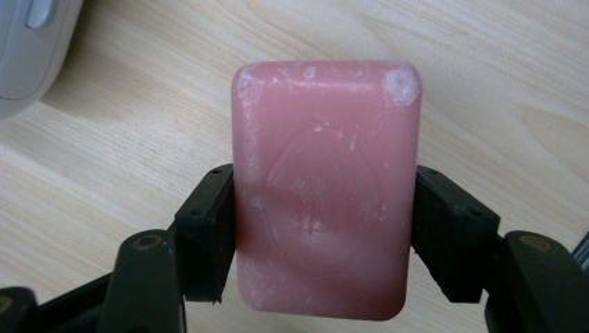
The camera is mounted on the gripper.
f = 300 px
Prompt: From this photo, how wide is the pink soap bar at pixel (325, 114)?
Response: around 4.7 cm

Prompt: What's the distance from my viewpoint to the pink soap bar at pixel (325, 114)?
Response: around 7.5 cm

